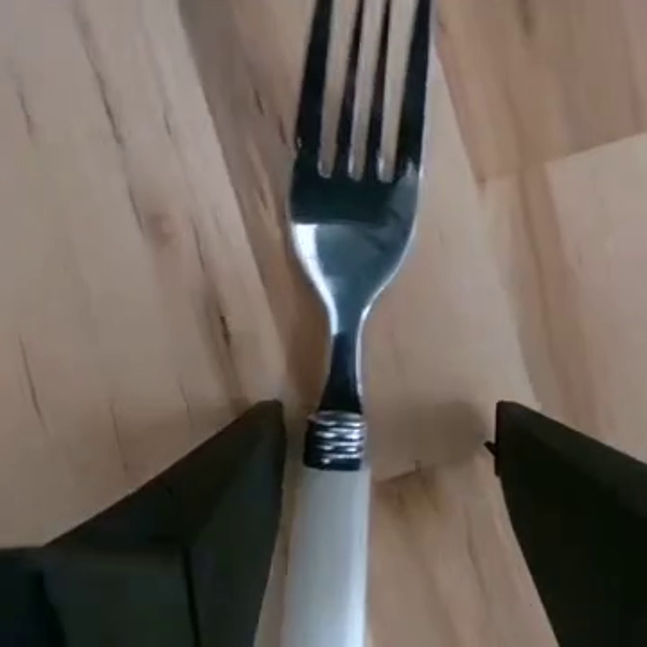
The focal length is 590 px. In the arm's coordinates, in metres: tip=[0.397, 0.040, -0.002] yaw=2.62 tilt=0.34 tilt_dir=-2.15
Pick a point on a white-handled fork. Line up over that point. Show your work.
White-handled fork: at (349, 360)
Going straight down, the gripper lands at: (395, 417)
Gap right in the picture: about -0.009 m
Gap up in the picture: about 0.012 m
Picture right, in the arm's axes = (cos(yaw), sin(yaw)) = (cos(2.62), sin(2.62)) = (-0.867, 0.498)
Picture up, in the arm's axes = (-sin(yaw), cos(yaw)) = (-0.498, -0.867)
Move = gap right * picture right + gap up * picture up = -0.009 * (-0.867, 0.498) + 0.012 * (-0.498, -0.867) = (0.002, -0.015) m
Target = tip + move = (0.397, 0.040) + (0.002, -0.015) = (0.399, 0.025) m
Distance to move = sqrt(0.002^2 + (-0.015)^2) = 0.015 m
Lined up already (within 0.02 m)? 0.015 < 0.02, so yes
